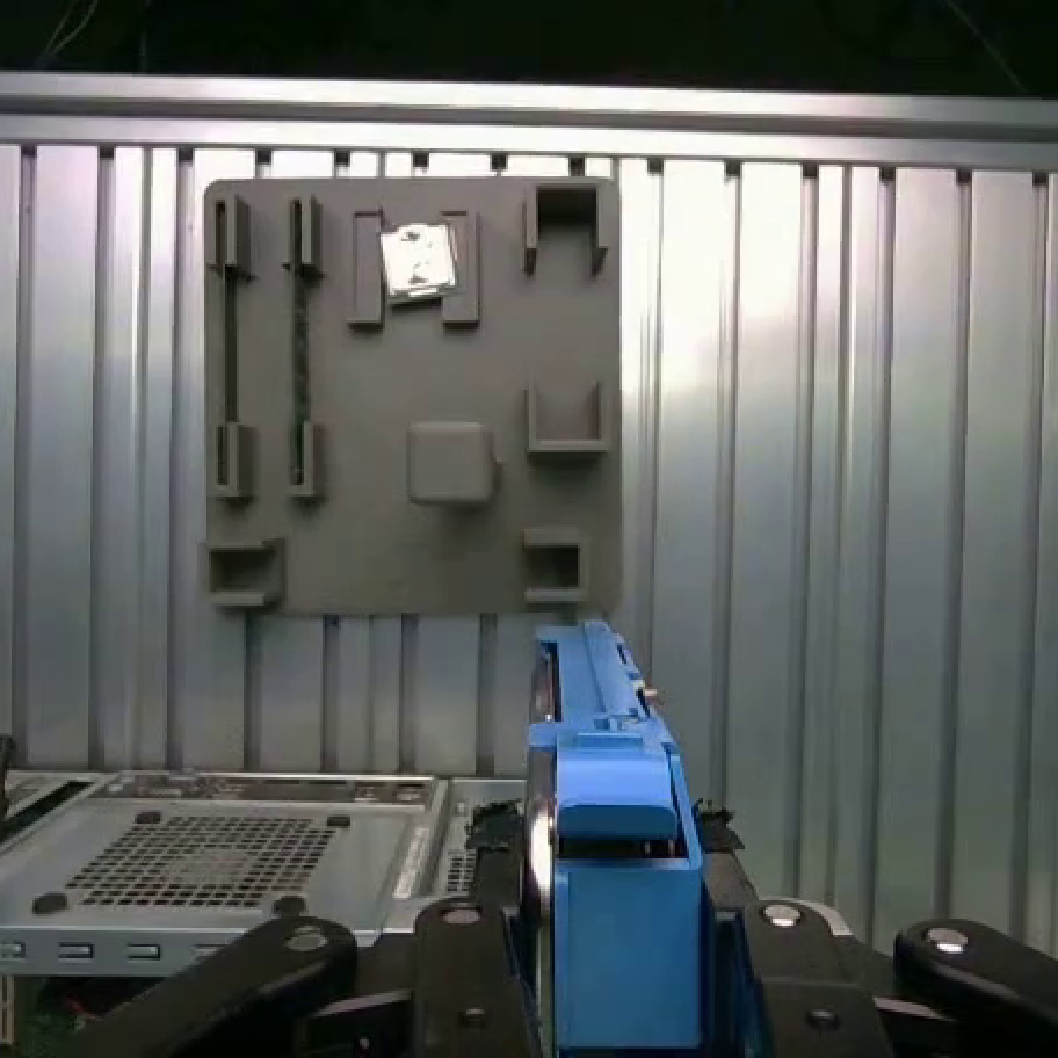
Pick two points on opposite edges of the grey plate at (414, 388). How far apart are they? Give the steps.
Physical size ~ 21.6 cm
Edges: (415, 177), (415, 613)
Size in the image = 613 - 177 = 436 px
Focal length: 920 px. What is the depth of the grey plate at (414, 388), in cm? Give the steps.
Distance = focal length * physical size / size in the image = 920 * 21.6 / 436 = 45.6 cm
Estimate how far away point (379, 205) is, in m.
0.450
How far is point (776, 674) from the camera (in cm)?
46.5
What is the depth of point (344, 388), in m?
0.455
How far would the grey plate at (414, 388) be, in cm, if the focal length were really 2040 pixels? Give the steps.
Distance = focal length * physical size / size in the image = 2040 * 21.6 / 436 = 101.1 cm
